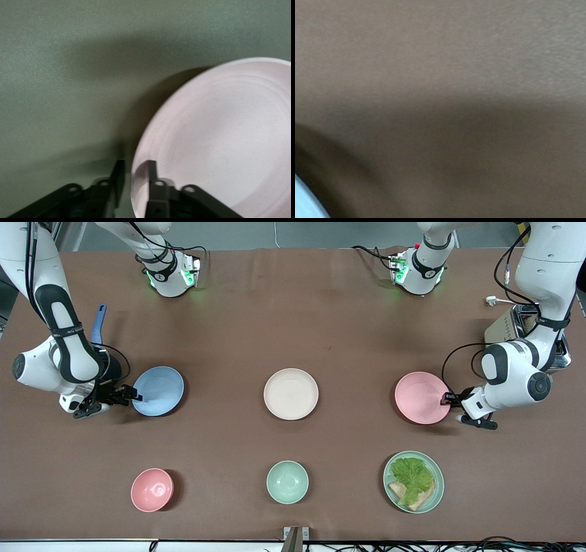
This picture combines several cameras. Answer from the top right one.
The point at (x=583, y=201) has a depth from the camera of 5.9 inches.
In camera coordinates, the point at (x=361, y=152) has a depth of 6.5 inches.
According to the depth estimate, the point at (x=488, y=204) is 6.2 inches from the camera.
